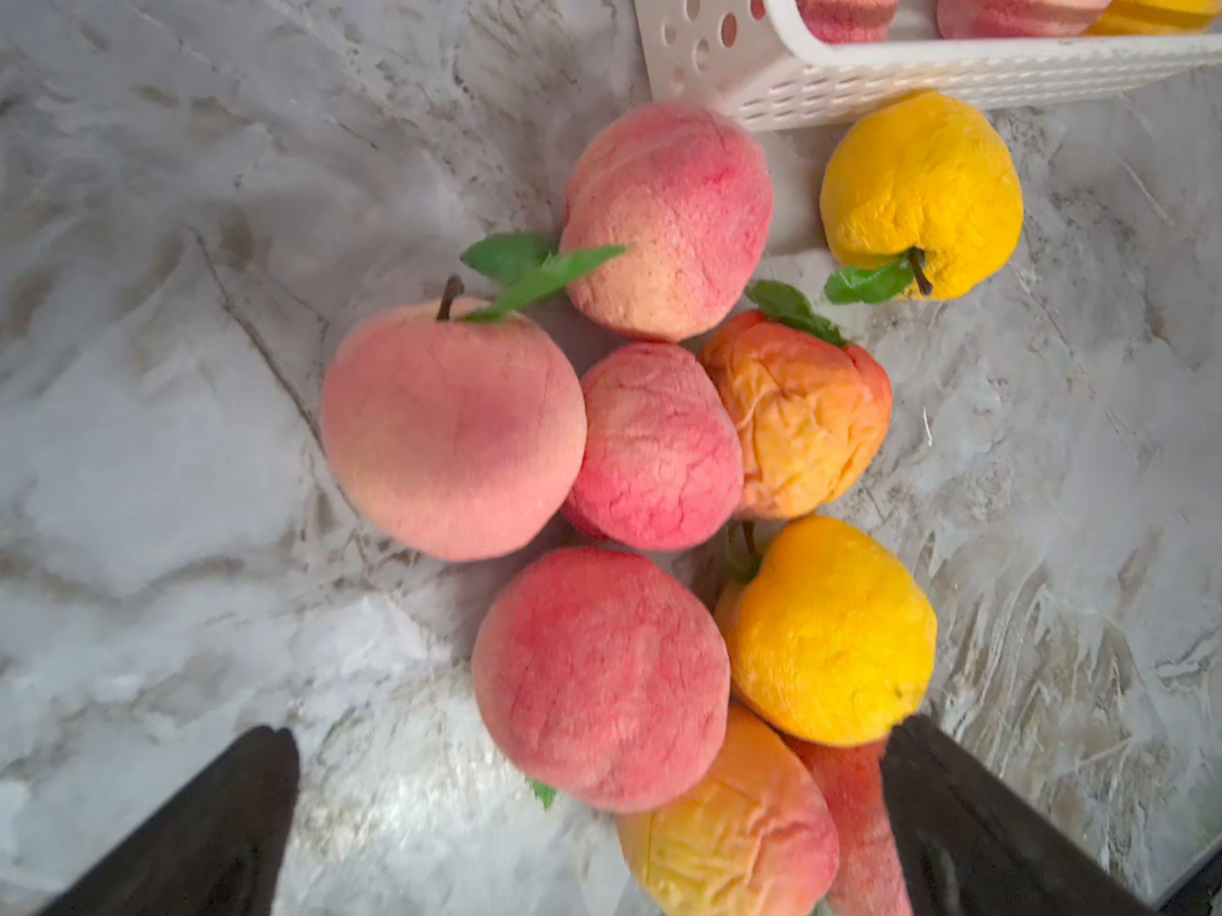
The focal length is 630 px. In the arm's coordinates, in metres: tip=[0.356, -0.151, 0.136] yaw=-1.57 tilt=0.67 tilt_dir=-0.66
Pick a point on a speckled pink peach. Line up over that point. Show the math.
Speckled pink peach: pixel (671, 191)
Spot straight below the gripper: (426, 578)
Offset right in the picture ≈ 0.050 m
Offset up in the picture ≈ 0.105 m
Picture right, in the arm's axes = (cos(yaw), sin(yaw)) = (cos(-1.57), sin(-1.57)) = (0.001, -1.000)
Picture up, in the arm's axes = (-sin(yaw), cos(yaw)) = (1.000, 0.001)
Move = offset right · picture right + offset up · picture up = 0.050 · (0.001, -1.000) + 0.105 · (1.000, 0.001) = (0.105, -0.050) m
Target = tip + move = (0.356, -0.151) + (0.105, -0.050) = (0.461, -0.201) m
Distance to move = √(0.105² + (-0.050)²) = 0.116 m
Lined up already (within 0.02 m)? 0.116 ≥ 0.02, so no
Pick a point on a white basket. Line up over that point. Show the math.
White basket: pixel (734, 54)
Spot straight below the gripper: (426, 578)
Offset right in the picture ≈ 0.078 m
Offset up in the picture ≈ 0.151 m
Picture right, in the arm's axes = (cos(yaw), sin(yaw)) = (cos(-1.57), sin(-1.57)) = (0.001, -1.000)
Picture up, in the arm's axes = (-sin(yaw), cos(yaw)) = (1.000, 0.001)
Move = offset right · picture right + offset up · picture up = 0.078 · (0.001, -1.000) + 0.151 · (1.000, 0.001) = (0.151, -0.078) m
Target = tip + move = (0.356, -0.151) + (0.151, -0.078) = (0.507, -0.229) m
Distance to move = √(0.151² + (-0.078)²) = 0.170 m
Lined up already (within 0.02 m)? 0.170 ≥ 0.02, so no
